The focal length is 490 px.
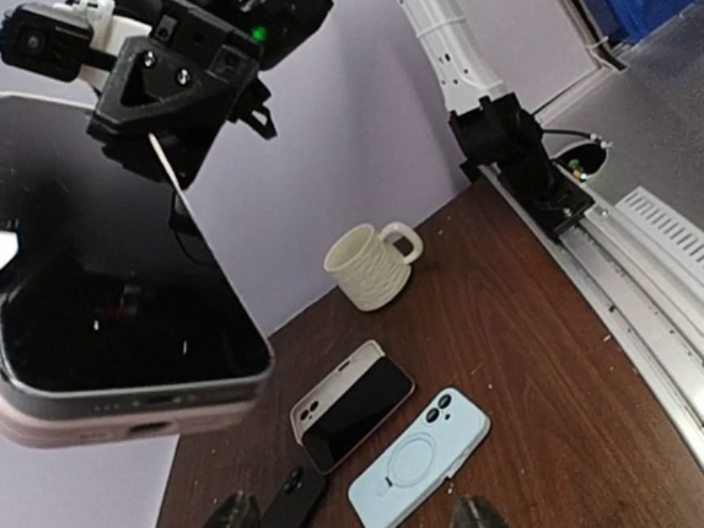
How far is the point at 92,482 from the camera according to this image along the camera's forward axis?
655 millimetres

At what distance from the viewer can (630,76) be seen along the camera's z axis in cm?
62.9

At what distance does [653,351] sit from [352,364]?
1.230ft

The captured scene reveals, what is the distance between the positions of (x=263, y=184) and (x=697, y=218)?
63.1 cm

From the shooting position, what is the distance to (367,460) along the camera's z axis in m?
0.481

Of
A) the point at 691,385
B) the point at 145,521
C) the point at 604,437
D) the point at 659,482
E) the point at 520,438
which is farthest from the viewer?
the point at 145,521

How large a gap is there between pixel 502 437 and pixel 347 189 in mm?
508

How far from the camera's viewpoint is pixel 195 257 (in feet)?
0.455

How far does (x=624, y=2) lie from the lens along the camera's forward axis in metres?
0.639

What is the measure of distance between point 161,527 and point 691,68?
1.037 meters

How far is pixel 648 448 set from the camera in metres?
0.286

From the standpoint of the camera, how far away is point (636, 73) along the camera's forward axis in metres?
0.619

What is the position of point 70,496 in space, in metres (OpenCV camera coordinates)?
(-0.432, 0.356, 0.607)

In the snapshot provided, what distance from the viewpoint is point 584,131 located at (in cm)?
62.2

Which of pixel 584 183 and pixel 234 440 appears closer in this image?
pixel 584 183

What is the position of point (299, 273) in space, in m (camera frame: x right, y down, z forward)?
(-0.093, 0.017, 0.872)

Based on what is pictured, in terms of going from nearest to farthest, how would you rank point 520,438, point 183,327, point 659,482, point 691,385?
point 183,327
point 659,482
point 691,385
point 520,438

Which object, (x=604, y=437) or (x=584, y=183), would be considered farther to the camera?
(x=584, y=183)

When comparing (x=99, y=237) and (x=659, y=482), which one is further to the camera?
(x=659, y=482)

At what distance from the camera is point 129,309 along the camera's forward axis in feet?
0.347

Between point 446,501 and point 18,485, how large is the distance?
603 millimetres

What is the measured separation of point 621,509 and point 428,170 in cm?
60.7

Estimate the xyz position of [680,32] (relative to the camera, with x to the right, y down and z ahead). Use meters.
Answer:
(0.524, -0.371, 0.601)
